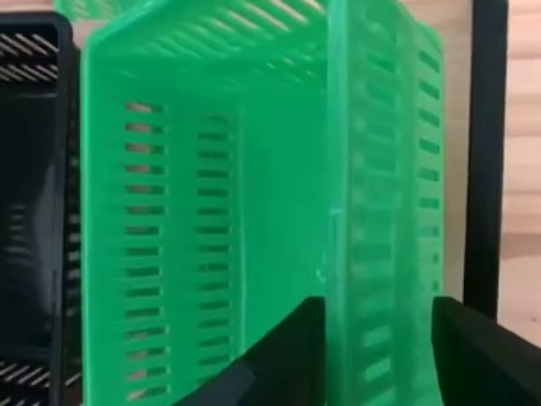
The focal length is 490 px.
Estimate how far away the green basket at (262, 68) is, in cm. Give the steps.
Physical span ≈ 11.3 cm
Edge pixels: (85, 227), (441, 227)
Apparent span = 441 - 85 = 356 px
Depth = focal length × physical span / apparent span = 490 × 11.3 / 356 = 15.6 cm
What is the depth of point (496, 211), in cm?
16.3
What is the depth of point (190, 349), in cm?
18.6
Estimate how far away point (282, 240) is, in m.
0.20
